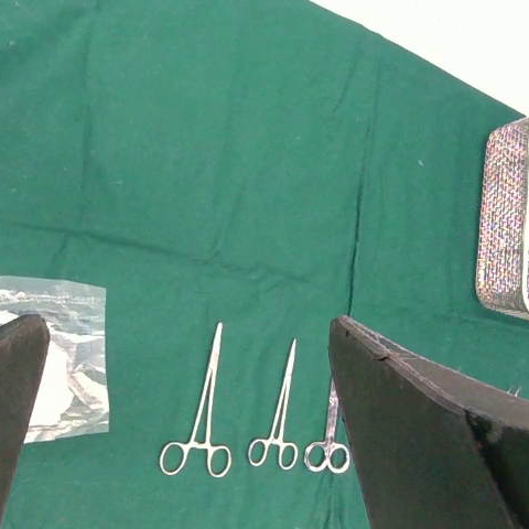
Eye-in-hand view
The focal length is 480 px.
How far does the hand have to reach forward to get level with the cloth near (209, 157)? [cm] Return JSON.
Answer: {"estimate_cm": 28.8}
